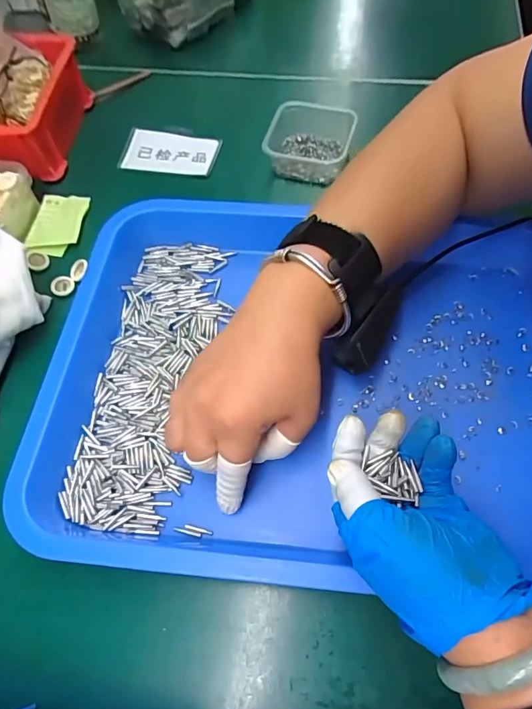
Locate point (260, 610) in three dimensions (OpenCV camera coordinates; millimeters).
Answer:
(-3, 164, 242)

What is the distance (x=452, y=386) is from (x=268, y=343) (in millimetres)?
157

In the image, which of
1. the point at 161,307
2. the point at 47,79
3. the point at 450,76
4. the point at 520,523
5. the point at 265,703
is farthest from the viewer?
the point at 47,79

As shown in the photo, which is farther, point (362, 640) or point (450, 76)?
point (450, 76)

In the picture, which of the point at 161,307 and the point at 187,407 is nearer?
the point at 187,407

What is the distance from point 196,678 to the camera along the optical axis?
0.737ft

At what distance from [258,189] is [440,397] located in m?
0.286

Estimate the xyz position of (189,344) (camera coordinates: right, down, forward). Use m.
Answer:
(-0.059, -0.002, 0.351)

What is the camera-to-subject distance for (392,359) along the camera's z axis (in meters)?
0.327

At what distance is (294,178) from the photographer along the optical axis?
1.493 feet

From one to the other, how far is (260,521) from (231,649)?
80 mm

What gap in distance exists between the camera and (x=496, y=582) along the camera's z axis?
0.529 feet

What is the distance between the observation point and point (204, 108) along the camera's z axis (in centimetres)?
59.2

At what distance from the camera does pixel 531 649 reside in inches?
5.49

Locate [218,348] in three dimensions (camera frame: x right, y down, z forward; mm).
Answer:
(-27, 0, 263)

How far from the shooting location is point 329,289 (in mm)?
257

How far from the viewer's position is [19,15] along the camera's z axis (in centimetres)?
58.9

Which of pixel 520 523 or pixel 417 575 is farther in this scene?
pixel 520 523

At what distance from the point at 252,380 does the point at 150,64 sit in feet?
1.652

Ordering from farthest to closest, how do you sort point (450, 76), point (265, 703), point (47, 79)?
point (47, 79), point (450, 76), point (265, 703)

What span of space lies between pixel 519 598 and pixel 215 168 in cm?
45.3

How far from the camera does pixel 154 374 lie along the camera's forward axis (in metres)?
0.337

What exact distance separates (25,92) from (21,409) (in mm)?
321
